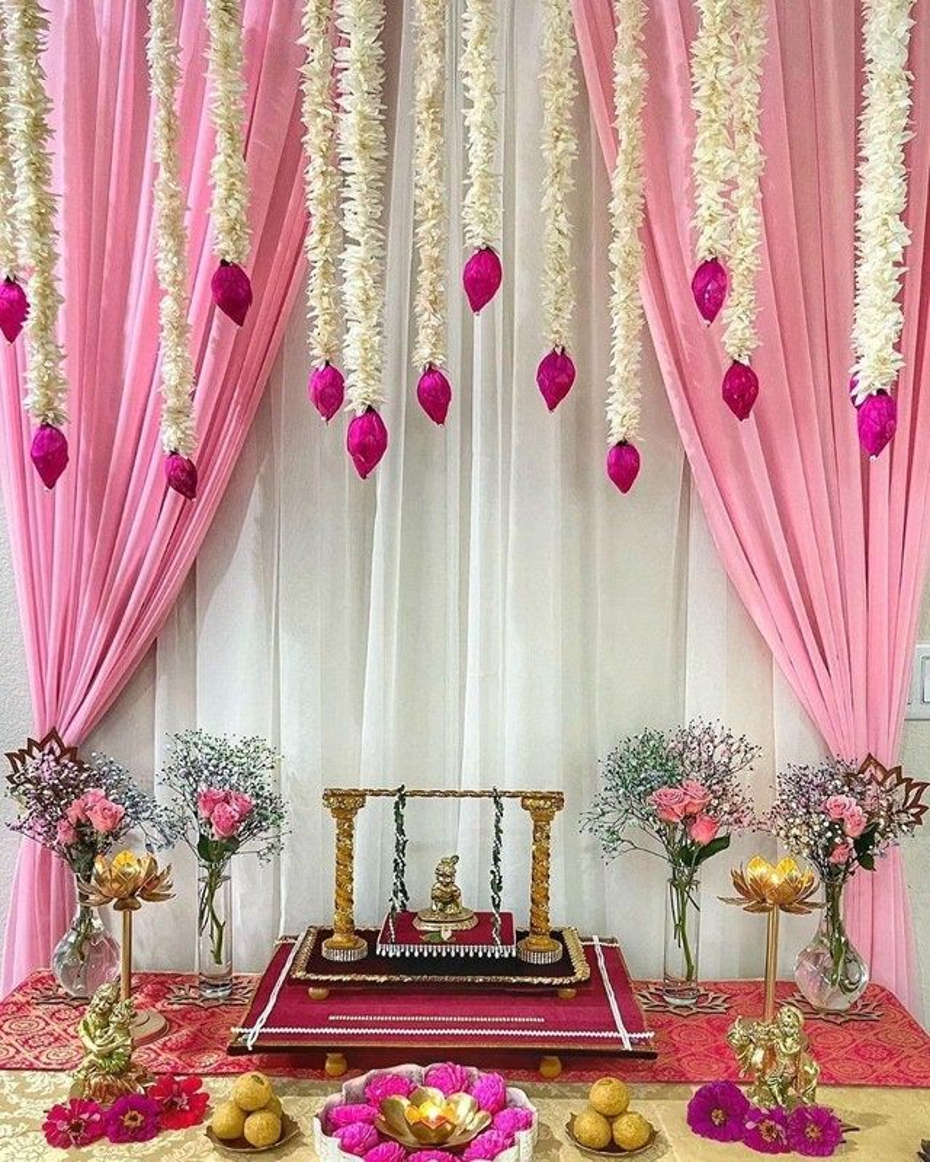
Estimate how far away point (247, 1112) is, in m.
1.377
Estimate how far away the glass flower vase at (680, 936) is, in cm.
184.5
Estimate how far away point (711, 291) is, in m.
1.713
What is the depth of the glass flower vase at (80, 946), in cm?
173.6
